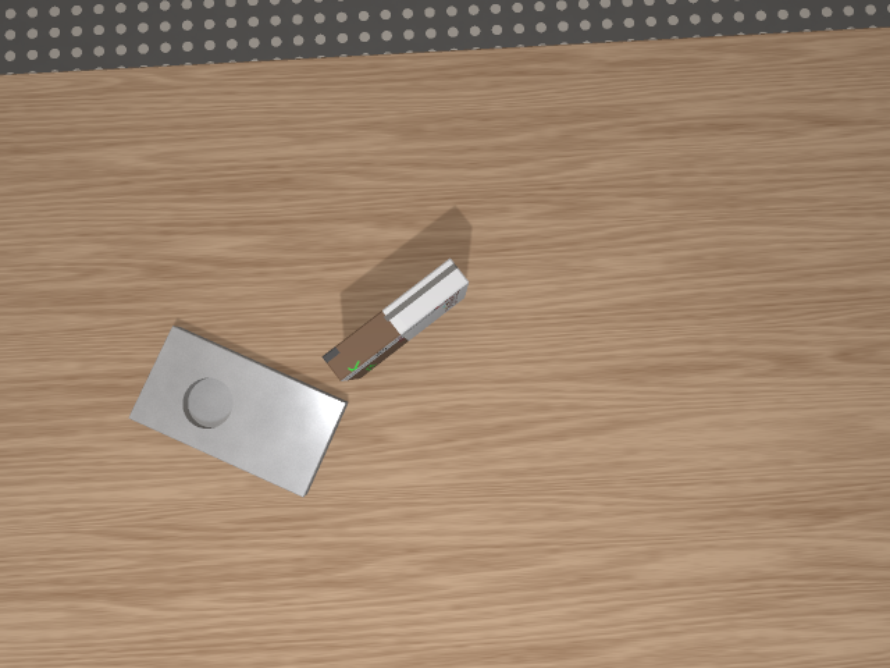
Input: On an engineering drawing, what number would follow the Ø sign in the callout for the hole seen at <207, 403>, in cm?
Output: 2.9
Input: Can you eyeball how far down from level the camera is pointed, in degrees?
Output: 86
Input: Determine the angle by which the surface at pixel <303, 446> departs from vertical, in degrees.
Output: 90
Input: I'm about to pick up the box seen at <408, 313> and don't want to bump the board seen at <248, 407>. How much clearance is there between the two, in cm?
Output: 1.5
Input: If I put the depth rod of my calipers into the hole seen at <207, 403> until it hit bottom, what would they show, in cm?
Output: 0.6
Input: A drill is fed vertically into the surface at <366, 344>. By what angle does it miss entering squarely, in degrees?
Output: 0
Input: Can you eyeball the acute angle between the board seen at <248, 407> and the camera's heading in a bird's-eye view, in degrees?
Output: 66
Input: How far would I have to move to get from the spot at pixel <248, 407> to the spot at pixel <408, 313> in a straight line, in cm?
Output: 11.8
